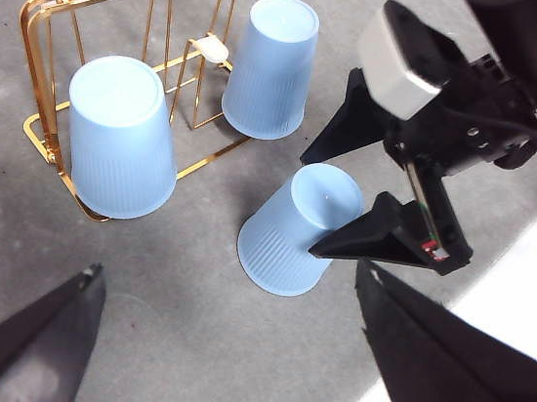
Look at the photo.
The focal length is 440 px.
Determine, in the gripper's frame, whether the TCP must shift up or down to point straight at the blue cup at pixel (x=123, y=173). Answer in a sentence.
You'd move down.
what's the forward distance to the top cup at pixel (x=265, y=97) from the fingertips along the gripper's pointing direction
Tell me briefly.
Roughly 27.8 centimetres ahead of the tips.
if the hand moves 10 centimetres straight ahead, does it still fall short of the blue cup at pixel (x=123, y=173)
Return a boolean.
True
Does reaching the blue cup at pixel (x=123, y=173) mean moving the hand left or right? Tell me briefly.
Left!
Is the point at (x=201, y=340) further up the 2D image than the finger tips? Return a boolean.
False.
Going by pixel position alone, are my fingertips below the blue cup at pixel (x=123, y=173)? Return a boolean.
True.
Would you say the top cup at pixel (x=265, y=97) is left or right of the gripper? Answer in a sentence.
Pretty sure it's right.
